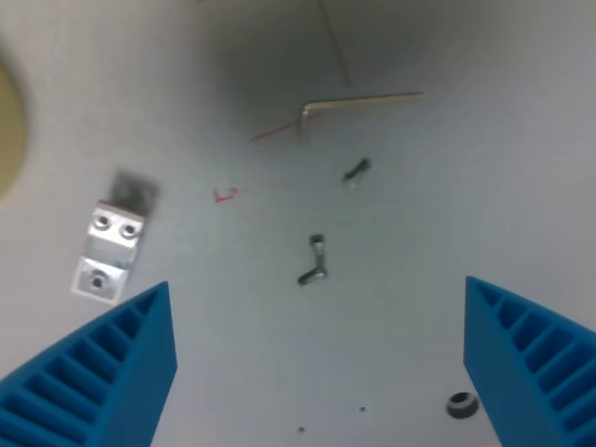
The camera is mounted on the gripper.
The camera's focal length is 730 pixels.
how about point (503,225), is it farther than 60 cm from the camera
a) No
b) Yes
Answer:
a) No
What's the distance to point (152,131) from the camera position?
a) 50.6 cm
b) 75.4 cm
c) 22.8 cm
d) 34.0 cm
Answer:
d) 34.0 cm
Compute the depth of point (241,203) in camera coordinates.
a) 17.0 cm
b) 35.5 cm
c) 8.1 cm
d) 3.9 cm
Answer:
b) 35.5 cm
